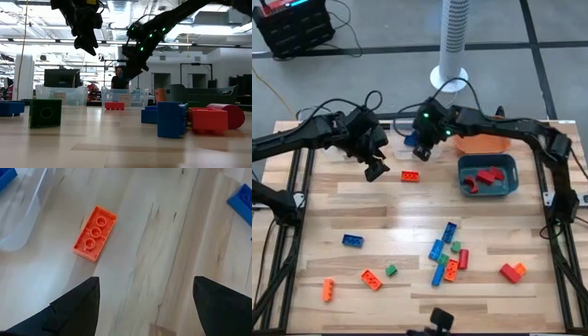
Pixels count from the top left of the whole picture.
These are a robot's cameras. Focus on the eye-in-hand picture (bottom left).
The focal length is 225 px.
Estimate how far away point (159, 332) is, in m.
0.29
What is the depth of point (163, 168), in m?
0.34
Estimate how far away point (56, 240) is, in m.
0.28
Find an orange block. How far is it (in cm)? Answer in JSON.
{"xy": [94, 232], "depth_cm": 28.3}
